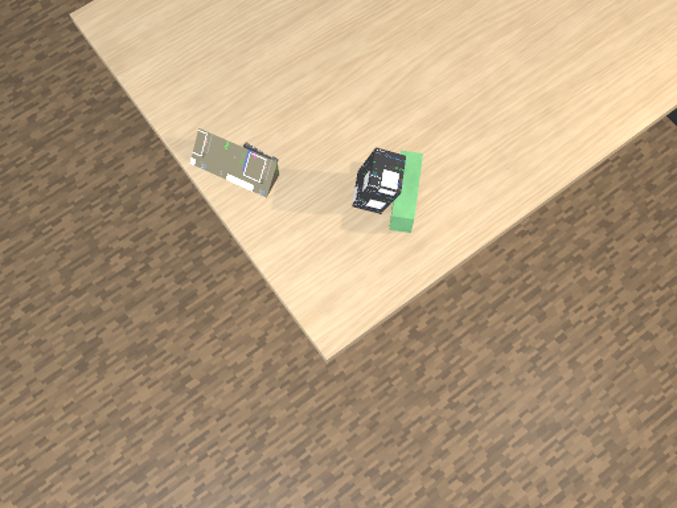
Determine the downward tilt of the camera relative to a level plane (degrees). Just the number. 70
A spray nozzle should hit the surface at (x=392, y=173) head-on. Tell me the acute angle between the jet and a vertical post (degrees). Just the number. 16
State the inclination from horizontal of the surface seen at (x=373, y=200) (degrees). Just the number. 90
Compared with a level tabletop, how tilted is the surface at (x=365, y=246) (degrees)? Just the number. 0
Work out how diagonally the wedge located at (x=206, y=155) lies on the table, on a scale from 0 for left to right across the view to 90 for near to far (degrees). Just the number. 26
